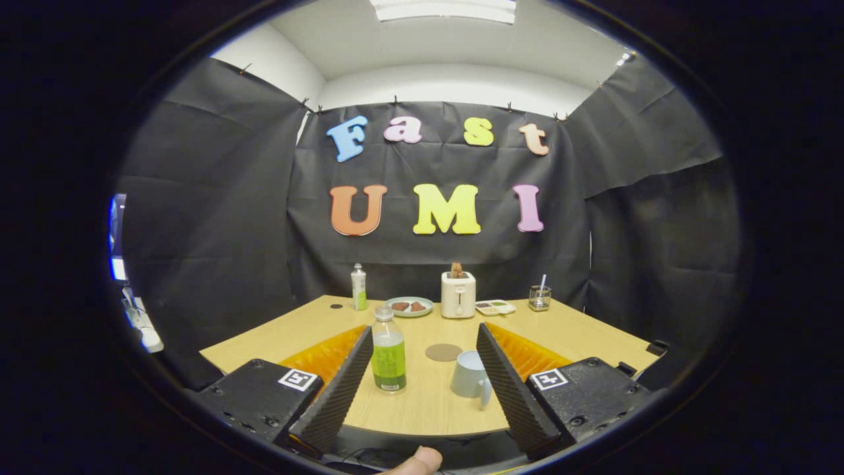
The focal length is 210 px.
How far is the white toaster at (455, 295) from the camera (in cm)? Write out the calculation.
Real size ≈ 12.3 cm
Edge pixels: (441, 295), (475, 295)
Apparent size = 475 - 441 = 34 px
Depth = focal length × real size / apparent size = 210 × 12.3 / 34 = 76.0 cm
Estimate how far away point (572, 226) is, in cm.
103.7
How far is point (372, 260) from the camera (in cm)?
104.5
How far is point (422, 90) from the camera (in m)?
1.131
